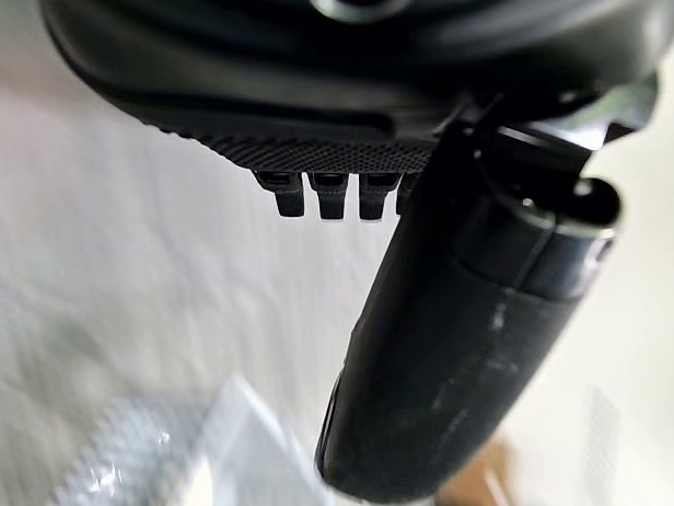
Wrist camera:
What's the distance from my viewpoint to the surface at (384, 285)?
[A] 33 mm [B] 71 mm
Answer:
B
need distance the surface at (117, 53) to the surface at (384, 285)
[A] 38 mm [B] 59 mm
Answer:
B
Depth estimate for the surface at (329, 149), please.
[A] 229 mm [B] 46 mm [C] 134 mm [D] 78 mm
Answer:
D
